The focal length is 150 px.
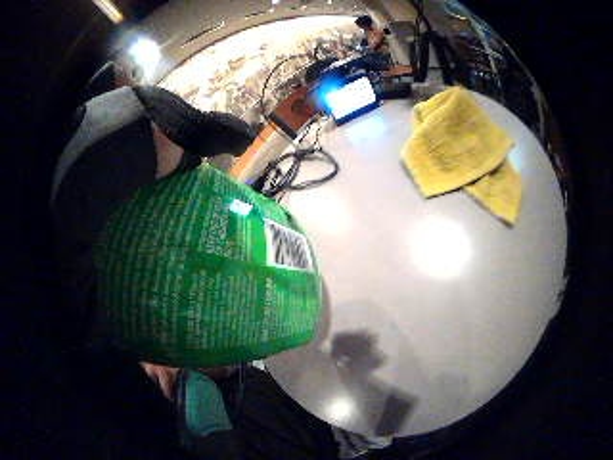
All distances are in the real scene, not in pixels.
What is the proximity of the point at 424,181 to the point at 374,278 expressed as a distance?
15.6cm

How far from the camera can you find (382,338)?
13.0cm

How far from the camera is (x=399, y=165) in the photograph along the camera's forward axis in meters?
0.242

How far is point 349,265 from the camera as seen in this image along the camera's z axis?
0.203m

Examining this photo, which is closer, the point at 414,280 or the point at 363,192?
the point at 414,280

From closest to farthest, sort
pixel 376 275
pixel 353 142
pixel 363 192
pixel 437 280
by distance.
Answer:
pixel 437 280
pixel 376 275
pixel 363 192
pixel 353 142

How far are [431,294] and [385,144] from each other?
0.305 meters

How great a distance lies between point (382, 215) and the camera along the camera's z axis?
21.3 cm

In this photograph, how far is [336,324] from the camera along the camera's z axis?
0.166m

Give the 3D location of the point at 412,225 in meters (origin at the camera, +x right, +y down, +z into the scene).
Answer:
(0.138, 0.006, 0.178)

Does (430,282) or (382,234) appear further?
(382,234)

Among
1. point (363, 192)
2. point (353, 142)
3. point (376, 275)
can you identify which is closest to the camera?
point (376, 275)

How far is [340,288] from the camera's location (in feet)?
0.629

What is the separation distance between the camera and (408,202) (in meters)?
0.198

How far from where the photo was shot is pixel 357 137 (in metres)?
0.368

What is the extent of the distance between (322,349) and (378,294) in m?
0.104

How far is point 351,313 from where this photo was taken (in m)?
0.166

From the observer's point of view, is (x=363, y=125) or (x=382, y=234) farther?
(x=363, y=125)

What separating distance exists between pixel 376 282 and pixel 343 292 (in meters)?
0.046

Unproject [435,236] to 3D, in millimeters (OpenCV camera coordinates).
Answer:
(156, 20, 150)

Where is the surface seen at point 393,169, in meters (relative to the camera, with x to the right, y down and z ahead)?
(0.152, -0.095, 0.245)

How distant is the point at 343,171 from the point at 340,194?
68 millimetres
